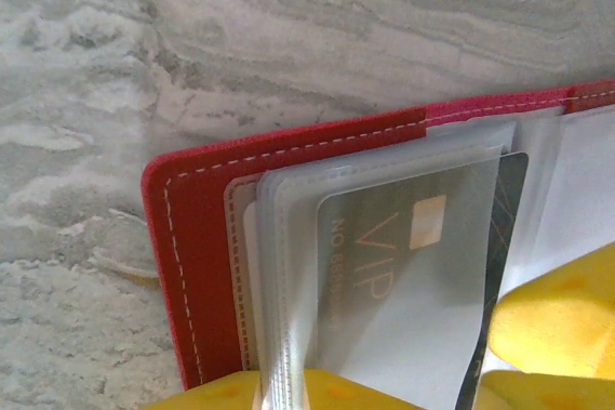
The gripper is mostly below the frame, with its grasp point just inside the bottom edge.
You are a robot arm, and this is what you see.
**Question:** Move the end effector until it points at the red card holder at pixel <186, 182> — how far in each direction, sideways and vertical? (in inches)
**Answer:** 0.6 inches to the left; 2.0 inches up

